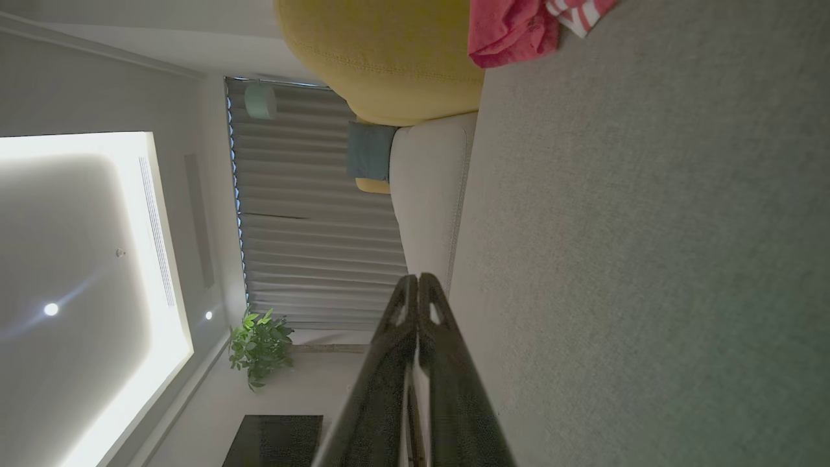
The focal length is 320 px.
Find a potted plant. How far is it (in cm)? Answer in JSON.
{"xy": [260, 341], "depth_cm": 336.3}
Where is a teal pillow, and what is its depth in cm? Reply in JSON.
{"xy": [361, 163], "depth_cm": 280.0}
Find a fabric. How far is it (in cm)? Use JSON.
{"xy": [640, 292], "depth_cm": 13.9}
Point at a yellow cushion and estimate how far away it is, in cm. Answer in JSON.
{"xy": [381, 47], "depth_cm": 46.8}
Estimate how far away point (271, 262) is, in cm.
392.4
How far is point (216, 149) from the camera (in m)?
3.352
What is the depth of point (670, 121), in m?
0.126
